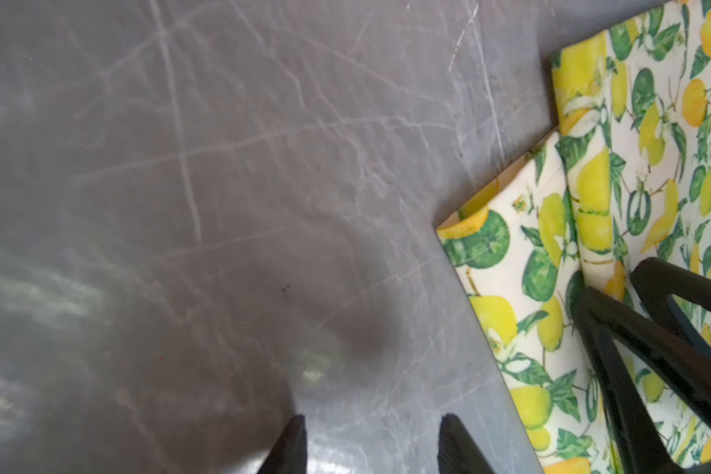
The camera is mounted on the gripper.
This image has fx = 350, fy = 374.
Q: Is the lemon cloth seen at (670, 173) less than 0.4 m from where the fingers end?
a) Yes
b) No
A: a)
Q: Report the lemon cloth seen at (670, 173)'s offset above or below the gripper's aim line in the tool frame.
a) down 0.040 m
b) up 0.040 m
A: b)
